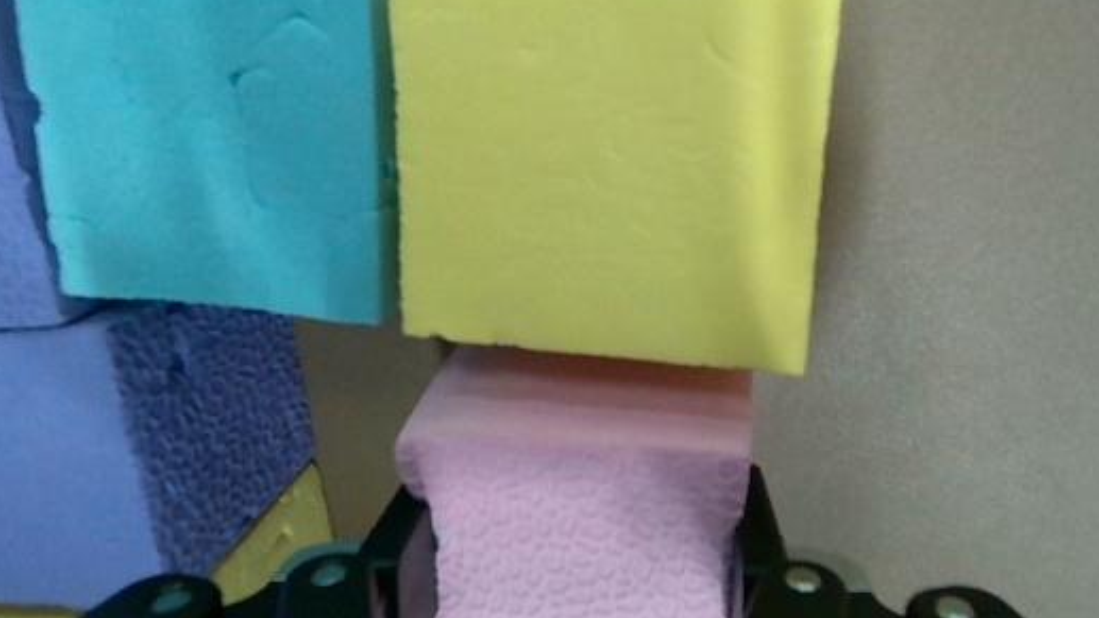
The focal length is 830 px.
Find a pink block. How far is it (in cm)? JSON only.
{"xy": [575, 551], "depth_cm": 13.0}
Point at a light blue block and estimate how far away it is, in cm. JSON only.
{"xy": [209, 126], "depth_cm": 12.6}
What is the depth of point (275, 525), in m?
0.193
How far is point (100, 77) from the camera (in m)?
0.126
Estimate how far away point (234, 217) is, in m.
0.129
